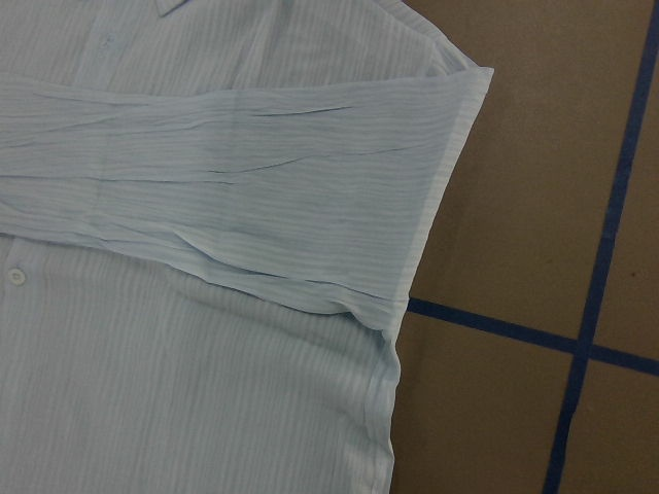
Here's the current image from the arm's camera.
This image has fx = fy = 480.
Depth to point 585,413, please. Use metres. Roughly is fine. That's 0.31 m.
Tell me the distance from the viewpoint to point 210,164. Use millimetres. Its depth is about 343 mm.
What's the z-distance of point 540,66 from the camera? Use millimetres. Roughly 335 mm.
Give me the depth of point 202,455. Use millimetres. It's 324 mm away.
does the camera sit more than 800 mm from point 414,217 no
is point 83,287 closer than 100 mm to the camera no
